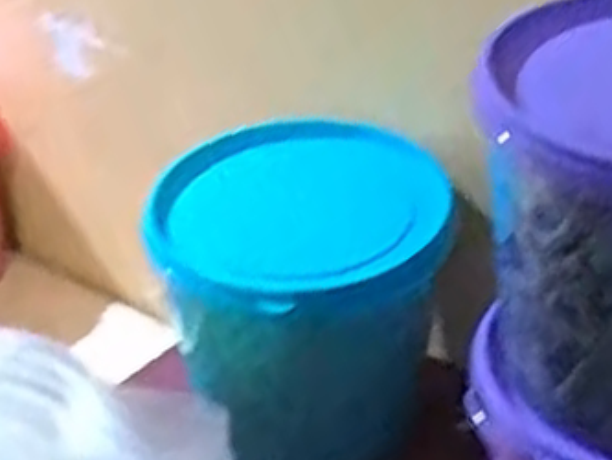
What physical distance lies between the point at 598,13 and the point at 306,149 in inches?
10.19

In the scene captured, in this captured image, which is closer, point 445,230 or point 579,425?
point 579,425

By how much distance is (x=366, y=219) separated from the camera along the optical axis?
79.2 cm

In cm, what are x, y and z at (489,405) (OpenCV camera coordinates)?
(10.6, 10.2, 67.6)

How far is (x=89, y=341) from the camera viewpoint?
1131mm

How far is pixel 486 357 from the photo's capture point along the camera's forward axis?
66.7cm

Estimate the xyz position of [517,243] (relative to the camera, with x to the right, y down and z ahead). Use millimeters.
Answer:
(109, 7, 600)

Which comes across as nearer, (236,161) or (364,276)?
(364,276)

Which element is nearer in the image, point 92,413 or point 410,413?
point 92,413

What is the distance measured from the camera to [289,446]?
85.6cm

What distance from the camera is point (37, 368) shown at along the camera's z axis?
0.727m

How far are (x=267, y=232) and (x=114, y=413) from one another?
0.171 metres

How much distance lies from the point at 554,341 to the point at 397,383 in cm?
29.3

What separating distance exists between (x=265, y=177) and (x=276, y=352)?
131 millimetres

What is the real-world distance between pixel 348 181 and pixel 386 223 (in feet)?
0.163

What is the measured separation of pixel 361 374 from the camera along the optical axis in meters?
0.838

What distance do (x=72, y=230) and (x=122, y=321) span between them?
234 mm

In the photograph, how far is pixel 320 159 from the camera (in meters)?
0.831

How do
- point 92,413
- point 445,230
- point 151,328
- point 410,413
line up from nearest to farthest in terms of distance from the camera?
point 92,413
point 445,230
point 410,413
point 151,328

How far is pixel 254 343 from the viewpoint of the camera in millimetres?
754

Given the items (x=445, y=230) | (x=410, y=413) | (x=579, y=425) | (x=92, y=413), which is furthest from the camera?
(x=410, y=413)

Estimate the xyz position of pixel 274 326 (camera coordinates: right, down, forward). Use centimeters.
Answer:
(-1.9, 6.0, 74.0)

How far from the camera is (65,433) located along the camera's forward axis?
69.5cm
